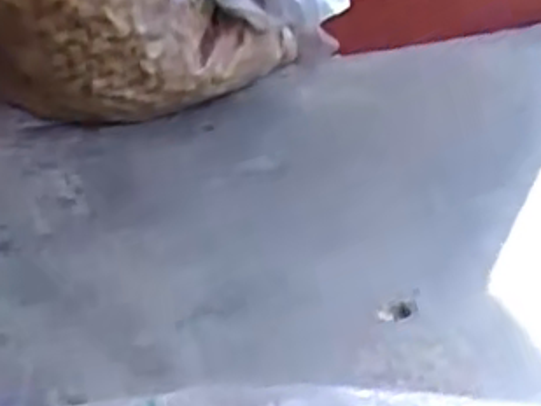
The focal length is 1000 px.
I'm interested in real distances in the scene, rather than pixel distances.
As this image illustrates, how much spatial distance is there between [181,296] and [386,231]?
0.856ft

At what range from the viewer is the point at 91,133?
1323mm

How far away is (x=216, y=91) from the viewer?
4.511ft

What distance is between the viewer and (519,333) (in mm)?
1069

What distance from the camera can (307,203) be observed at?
1196 mm

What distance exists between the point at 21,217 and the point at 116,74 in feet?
0.79

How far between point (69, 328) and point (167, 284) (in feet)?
0.38

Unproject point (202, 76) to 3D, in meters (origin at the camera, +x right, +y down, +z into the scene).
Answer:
(-0.091, -0.169, 1.334)

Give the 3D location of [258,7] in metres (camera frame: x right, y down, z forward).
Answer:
(-0.015, -0.254, 1.302)

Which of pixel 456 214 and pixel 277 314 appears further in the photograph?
pixel 456 214

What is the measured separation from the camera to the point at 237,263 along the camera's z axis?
3.600 feet

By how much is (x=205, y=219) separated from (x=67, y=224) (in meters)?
0.17

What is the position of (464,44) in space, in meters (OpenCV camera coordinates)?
(0.283, -0.234, 1.510)

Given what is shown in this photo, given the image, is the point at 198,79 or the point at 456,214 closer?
the point at 456,214

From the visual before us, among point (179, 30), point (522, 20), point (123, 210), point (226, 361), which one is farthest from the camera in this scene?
point (522, 20)

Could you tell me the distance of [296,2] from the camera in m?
1.28

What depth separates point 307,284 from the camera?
108.7 cm

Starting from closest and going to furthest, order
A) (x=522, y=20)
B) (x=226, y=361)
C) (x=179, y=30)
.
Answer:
(x=226, y=361), (x=179, y=30), (x=522, y=20)

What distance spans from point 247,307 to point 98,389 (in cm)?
18.0

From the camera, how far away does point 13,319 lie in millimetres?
1069

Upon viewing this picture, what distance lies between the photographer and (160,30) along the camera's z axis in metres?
1.26

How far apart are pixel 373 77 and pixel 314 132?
0.512ft

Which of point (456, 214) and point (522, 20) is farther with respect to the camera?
point (522, 20)
